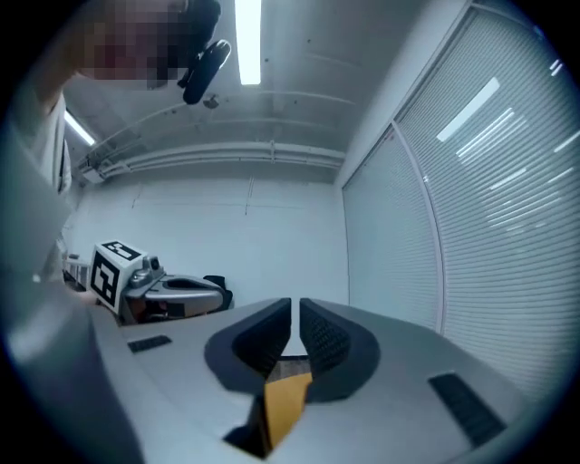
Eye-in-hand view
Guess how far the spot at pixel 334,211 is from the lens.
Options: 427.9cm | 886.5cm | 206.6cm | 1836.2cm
206.6cm
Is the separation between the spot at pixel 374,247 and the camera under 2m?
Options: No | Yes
Yes
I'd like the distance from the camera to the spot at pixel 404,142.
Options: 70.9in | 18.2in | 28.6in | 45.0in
28.6in
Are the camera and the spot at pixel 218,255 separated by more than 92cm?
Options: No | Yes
Yes
